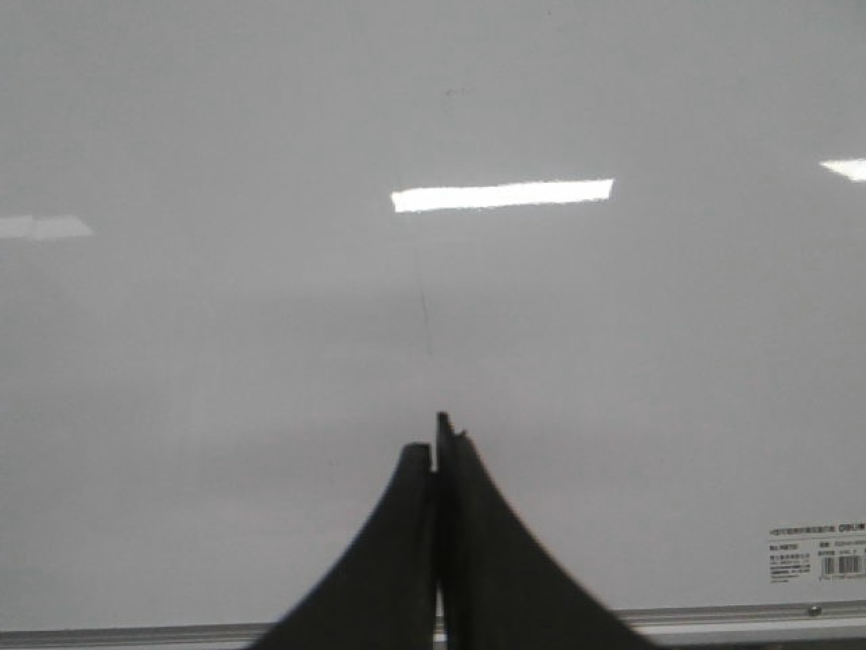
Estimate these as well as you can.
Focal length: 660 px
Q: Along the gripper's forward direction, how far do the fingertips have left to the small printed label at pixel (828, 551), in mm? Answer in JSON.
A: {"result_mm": 159}
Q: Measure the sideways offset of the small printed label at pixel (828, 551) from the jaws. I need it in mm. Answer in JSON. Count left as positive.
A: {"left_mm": -184}
